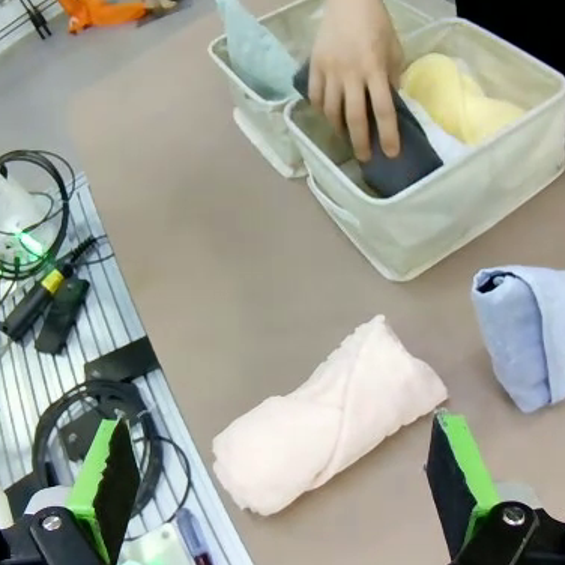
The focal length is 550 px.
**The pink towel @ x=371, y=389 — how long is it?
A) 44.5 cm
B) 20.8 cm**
B) 20.8 cm

